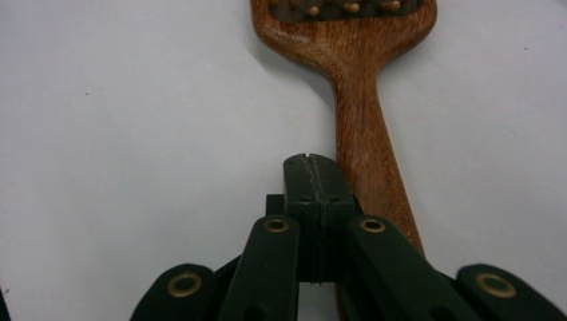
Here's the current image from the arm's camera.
Looking at this photo, what's the depth of the hairbrush handle located at column 364, row 121? Answer: 104 mm
which is deeper the spot at column 441, row 181 or the spot at column 325, row 305 Answer: the spot at column 441, row 181
Quick one: the spot at column 423, row 51 or the spot at column 19, row 249, which is farther out from the camera? Answer: the spot at column 423, row 51
Tell me how far into the scene the spot at column 355, row 119 sits, measured from the camera. Answer: 106 mm
Now find how far the hairbrush handle located at column 364, row 121 is from the spot at column 325, row 305. Answer: 63 mm
If I'm looking through this camera, how far away is the spot at column 437, row 225? Answer: 110 mm
